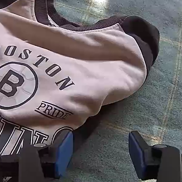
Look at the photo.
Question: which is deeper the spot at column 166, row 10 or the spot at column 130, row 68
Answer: The spot at column 166, row 10

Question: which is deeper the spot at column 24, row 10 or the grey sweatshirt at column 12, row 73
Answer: The spot at column 24, row 10

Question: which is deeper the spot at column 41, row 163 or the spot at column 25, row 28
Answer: The spot at column 25, row 28

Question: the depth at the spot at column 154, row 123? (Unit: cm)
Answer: 31.3 cm

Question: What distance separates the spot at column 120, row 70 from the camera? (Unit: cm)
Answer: 28.2 cm

